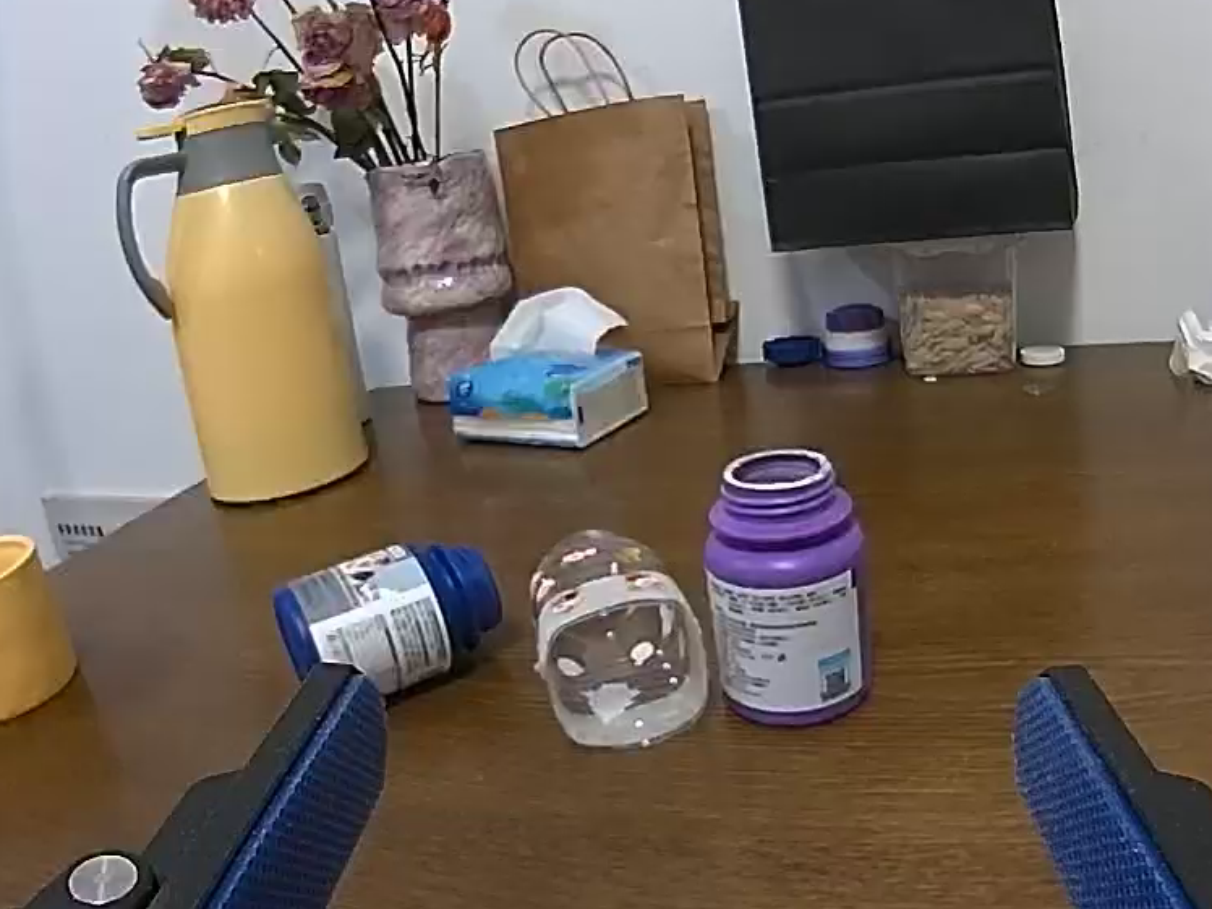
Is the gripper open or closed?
Open
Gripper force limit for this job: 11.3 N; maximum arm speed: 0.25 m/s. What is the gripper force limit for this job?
The gripper force limit is 11.3 N.
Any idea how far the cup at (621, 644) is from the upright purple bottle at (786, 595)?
Going straight from the cup at (621, 644) to the upright purple bottle at (786, 595) covers 64 mm.
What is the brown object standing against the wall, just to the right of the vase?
A paper bag with handles
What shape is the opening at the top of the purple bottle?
Round
